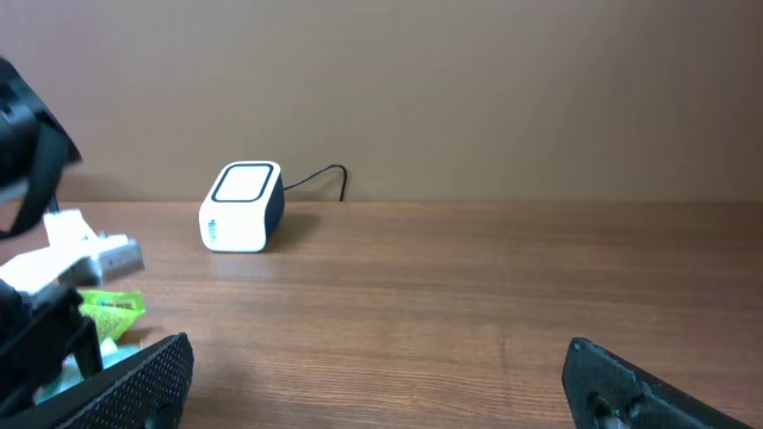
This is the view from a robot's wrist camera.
Relative to my fingertips, how far to the side is the green plastic packet?
Options: 10 inches right | 10 inches left
Answer: 10 inches left
Along the approach direction, how far must the gripper still advance to reach the green plastic packet?
Options: 4 inches | 8 inches | 2 inches
Answer: 8 inches
